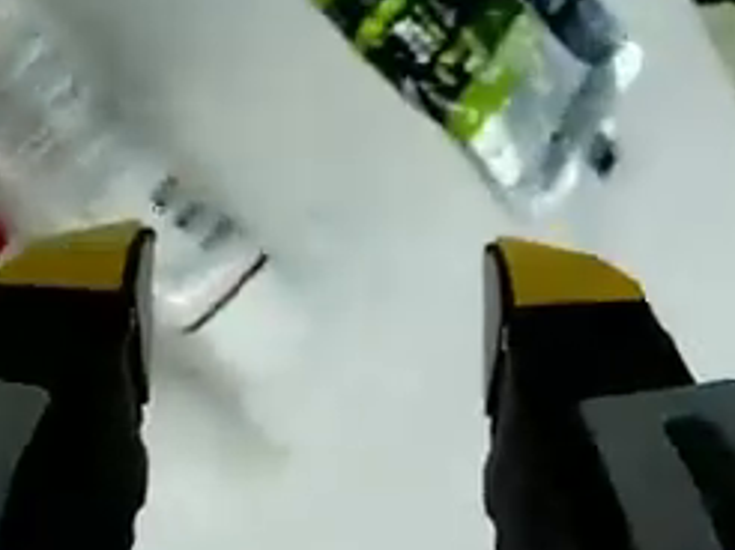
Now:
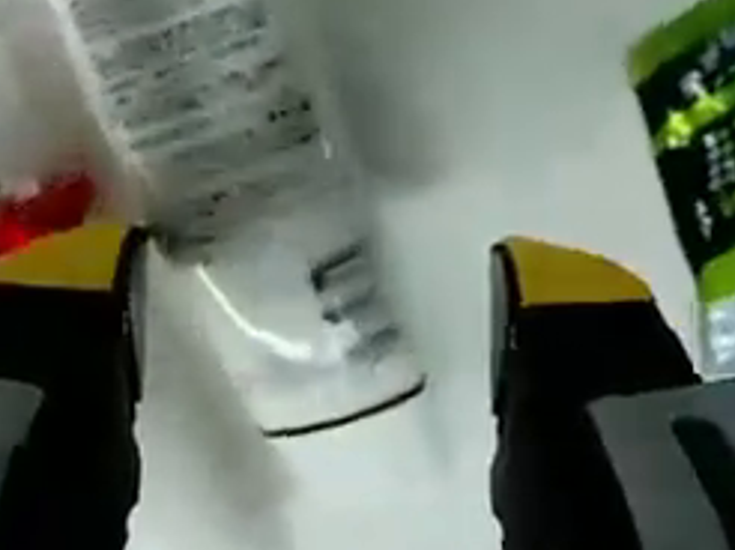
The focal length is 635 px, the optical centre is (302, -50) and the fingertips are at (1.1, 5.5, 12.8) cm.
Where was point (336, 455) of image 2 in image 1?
[243, 341]
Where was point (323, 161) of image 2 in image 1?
[132, 128]
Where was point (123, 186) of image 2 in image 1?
[20, 205]
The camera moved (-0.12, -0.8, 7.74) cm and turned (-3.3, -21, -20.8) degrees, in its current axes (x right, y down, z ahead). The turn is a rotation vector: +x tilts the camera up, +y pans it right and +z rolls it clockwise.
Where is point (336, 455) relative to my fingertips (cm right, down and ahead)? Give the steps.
Match in image 1: (243, 341)
Lens distortion: too large to triangulate
Depth by eye ~ 13.6 cm
Right of the camera ~ 0.9 cm
Down from the camera ~ 14.1 cm
Offset = (right, down, depth) - fingertips = (0.9, 14.1, 13.6) - (1.1, 5.5, 12.8) = (-0.2, 8.6, 0.8) cm
Between the fingers? no
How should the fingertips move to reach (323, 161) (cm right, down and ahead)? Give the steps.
Match in image 1: (132, 128)
Lens distortion: small
With the camera's turn undone = (132, 128) rotated by (3.3, 21, 20.8) degrees = (322, 56)
Shift in y = 56 - 161 = -105 px
Pixels from centre = 56 - (-50) = 106 px
Depth = (focal length * move down - pixels from centre * move ahead) / shift = (635 * (-0.8) - 106 * 7.74) / (-105) = (-508 - 820.44) / (-105) = -1328.44 / (-105) = 12.7 cm
Right of the camera ~ 0.4 cm
Down from the camera ~ 4.4 cm
Offset = (right, down, depth) - fingertips = (0.4, 4.4, 12.7) - (1.1, 5.5, 12.8) = (-0.7, -1.1, -0.1) cm
Between the fingers? maybe
